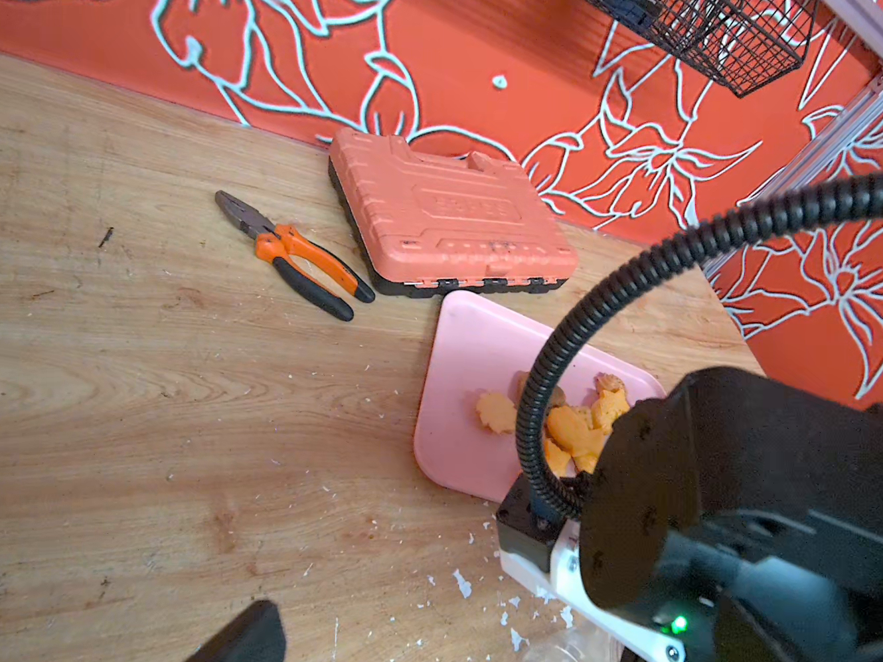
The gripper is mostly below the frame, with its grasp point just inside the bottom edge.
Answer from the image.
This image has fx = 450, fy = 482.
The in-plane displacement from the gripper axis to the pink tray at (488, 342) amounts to 1 cm to the left and 11 cm down.
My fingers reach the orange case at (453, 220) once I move 4 cm to the left, 1 cm up and 43 cm forward.
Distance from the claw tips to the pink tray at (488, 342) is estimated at 40 cm.
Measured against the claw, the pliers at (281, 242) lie left.
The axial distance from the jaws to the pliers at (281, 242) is 35 cm.
